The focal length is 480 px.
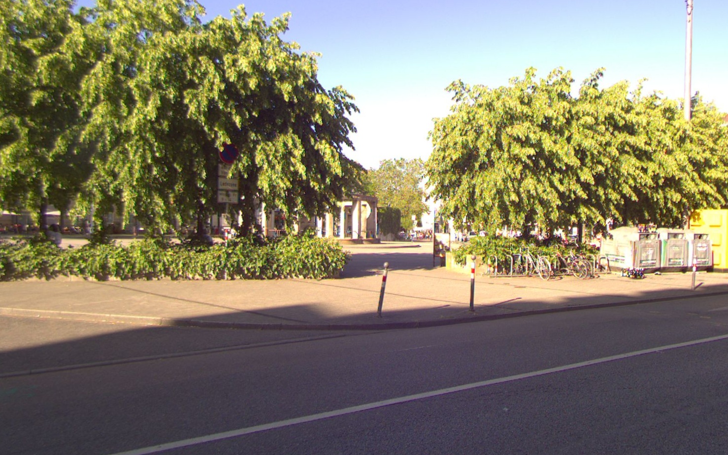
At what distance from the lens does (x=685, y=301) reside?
1068 centimetres

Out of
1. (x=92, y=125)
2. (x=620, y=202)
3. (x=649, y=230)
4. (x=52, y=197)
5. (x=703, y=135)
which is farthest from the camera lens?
(x=703, y=135)

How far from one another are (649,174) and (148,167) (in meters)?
16.9

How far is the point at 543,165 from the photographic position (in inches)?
629

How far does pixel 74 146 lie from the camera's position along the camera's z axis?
12.5 meters

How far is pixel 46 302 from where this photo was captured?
952 centimetres

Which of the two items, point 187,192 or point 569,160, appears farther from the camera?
point 569,160

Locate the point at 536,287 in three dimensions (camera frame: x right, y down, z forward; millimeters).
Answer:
(4444, 1482, 12156)

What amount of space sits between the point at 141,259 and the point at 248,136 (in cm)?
420

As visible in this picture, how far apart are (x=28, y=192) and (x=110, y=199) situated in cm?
180

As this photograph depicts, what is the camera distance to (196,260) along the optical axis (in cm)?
1365

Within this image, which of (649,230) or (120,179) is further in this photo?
(649,230)

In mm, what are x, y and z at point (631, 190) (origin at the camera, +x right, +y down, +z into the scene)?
(9618, -1265, 16653)

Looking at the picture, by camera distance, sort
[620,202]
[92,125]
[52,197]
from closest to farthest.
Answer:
[92,125] → [52,197] → [620,202]

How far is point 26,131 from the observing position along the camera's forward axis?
1211 cm

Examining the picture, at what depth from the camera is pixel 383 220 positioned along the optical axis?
72.3 m

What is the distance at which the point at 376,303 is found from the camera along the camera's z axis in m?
9.00

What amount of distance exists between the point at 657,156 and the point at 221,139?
49.9 ft

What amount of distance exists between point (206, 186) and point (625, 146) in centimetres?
1446

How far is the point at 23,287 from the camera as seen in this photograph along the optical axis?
446 inches

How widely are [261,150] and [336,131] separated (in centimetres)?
305

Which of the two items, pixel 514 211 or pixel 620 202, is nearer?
pixel 514 211

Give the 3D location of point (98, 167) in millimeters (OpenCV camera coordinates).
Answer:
(-6537, -1440, 12652)
